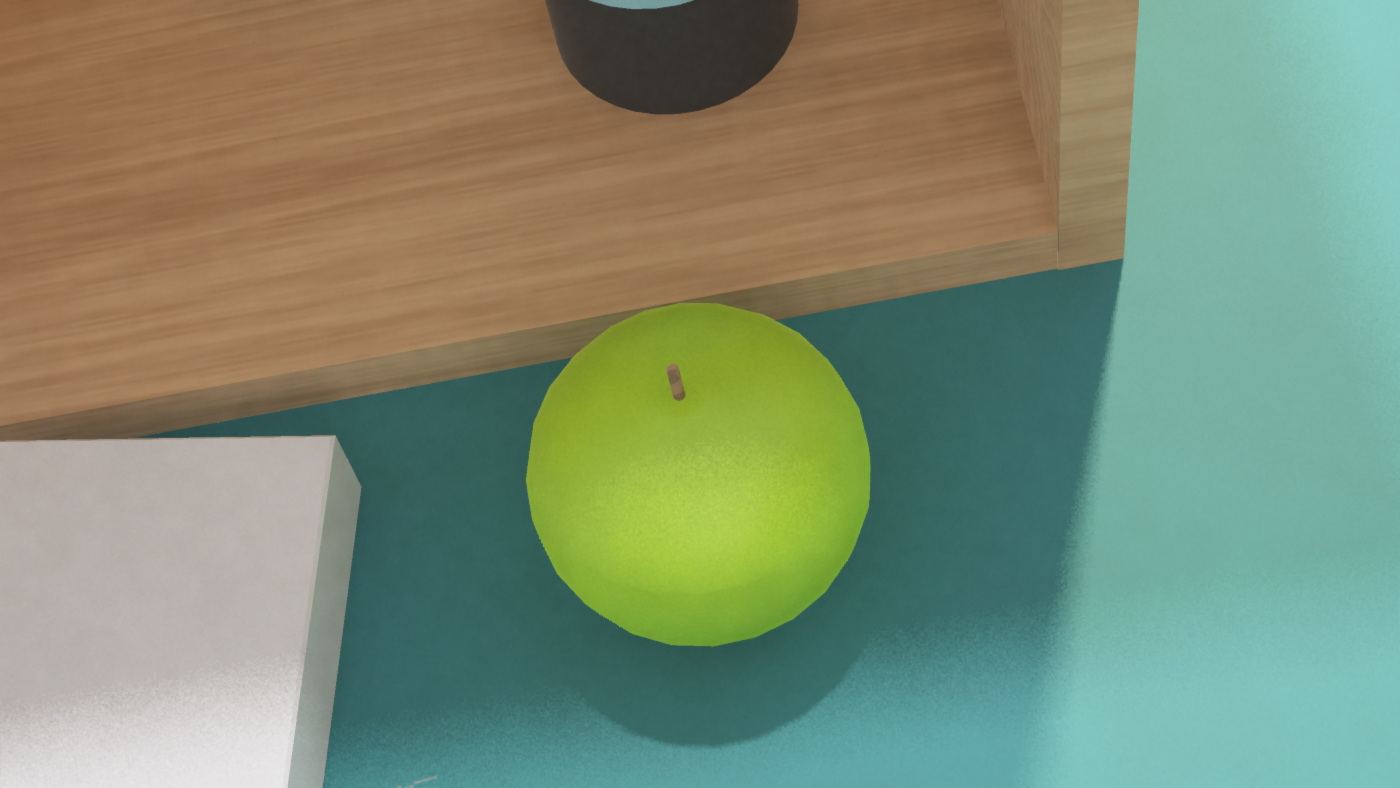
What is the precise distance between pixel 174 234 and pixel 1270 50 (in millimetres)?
267

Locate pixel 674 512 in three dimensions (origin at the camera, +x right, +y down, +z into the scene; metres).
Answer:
(-0.005, 0.023, 0.480)

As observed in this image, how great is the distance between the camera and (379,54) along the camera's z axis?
603 millimetres

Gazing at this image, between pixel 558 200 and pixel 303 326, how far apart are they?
0.217 ft

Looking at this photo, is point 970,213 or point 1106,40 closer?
point 1106,40

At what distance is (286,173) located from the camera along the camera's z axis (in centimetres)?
58.8

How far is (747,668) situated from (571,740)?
1.60 inches

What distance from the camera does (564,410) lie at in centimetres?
49.6

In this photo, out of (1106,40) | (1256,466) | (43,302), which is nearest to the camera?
(1106,40)

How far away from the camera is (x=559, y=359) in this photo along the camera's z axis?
22.50 inches

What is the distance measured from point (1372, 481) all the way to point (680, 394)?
159 mm

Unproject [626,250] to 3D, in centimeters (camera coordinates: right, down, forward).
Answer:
(-1.7, -3.3, 56.6)

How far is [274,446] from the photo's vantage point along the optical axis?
538 mm

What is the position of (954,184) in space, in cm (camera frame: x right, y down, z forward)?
(5.9, -4.8, 56.4)

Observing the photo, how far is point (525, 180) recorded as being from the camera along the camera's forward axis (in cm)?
57.9

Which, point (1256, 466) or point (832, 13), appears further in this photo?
point (832, 13)

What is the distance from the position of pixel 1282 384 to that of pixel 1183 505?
38 millimetres

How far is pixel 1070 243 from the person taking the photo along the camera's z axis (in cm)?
55.9

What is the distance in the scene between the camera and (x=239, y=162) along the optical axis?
0.592m

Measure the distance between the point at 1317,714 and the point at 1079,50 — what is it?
0.477 feet

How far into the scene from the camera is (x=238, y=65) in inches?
23.89

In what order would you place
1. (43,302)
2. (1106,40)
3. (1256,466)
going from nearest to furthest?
(1106,40) → (1256,466) → (43,302)
